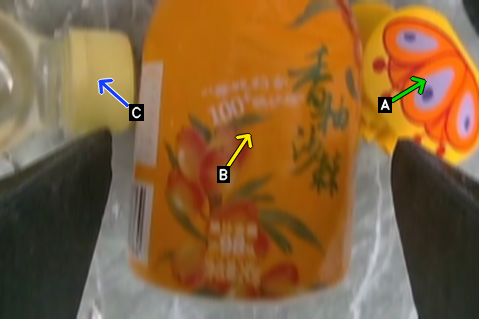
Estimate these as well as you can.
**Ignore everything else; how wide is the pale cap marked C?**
1.9 cm

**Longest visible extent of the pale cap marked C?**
2.7 cm

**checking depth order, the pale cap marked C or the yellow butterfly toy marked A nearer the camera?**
the pale cap

